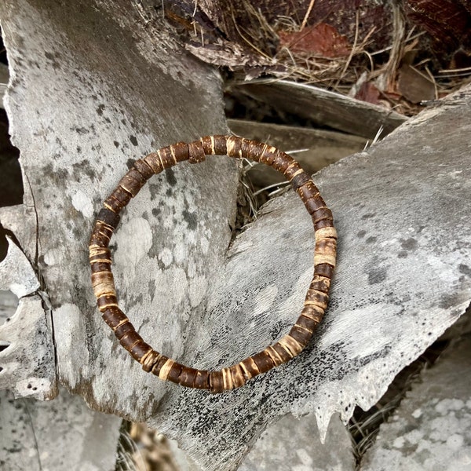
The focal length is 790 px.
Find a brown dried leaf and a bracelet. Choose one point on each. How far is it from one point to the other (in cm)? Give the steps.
Brown dried leaf: at (316, 41), depth: about 27.9 cm
Bracelet: at (312, 293), depth: about 22.0 cm
Gap in the image plane: about 8.5 cm
Depth gap = 27.9 - 22.0 = 5.9 cm
Straight-line distance = sqrt(gap in the image plane^2 + depth gap^2) = sqrt(8.5^2 + 5.9^2) = 10.3 cm
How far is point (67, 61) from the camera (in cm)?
22.3
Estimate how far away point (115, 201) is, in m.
0.224
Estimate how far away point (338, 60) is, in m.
0.281
